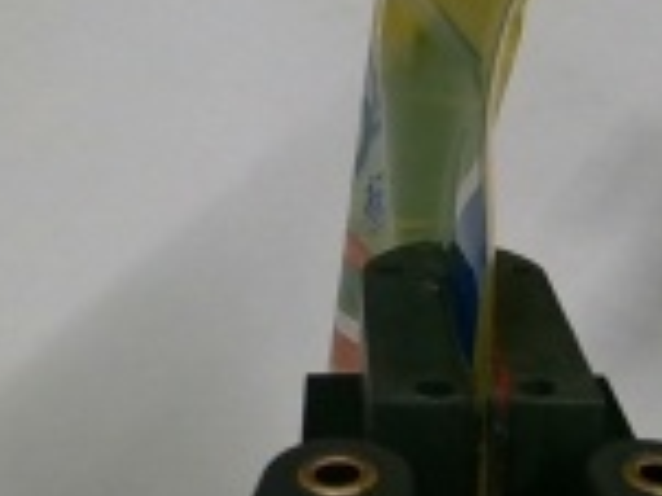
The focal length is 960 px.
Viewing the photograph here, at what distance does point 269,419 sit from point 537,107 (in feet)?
0.582

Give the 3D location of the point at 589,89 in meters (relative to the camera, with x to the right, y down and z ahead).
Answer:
(0.109, -0.066, 0.399)

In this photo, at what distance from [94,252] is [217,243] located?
0.042 meters

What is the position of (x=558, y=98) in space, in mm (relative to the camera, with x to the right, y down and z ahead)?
(95, -62, 394)

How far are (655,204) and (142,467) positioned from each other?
0.706 ft

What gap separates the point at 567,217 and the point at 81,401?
18.7cm

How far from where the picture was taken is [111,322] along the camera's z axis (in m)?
0.313

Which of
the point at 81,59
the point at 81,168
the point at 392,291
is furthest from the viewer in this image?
the point at 81,59

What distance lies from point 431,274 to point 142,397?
207 mm

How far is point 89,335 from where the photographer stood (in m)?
0.309

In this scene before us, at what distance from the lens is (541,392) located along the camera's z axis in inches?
3.19

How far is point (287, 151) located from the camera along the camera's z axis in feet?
1.193

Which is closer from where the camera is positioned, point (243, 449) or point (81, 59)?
point (243, 449)

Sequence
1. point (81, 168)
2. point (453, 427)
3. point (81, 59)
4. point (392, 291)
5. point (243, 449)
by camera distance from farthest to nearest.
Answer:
point (81, 59), point (81, 168), point (243, 449), point (392, 291), point (453, 427)

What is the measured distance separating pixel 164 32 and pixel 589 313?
20.4 centimetres

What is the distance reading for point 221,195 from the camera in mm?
348

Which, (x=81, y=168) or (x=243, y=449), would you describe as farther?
(x=81, y=168)

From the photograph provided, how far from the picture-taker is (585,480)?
0.072 meters

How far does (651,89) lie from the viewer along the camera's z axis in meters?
0.403

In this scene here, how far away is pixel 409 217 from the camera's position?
12.5 cm

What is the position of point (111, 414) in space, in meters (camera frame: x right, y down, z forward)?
(-0.067, 0.051, 0.294)

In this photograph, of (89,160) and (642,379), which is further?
(89,160)

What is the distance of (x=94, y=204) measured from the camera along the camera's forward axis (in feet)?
1.118
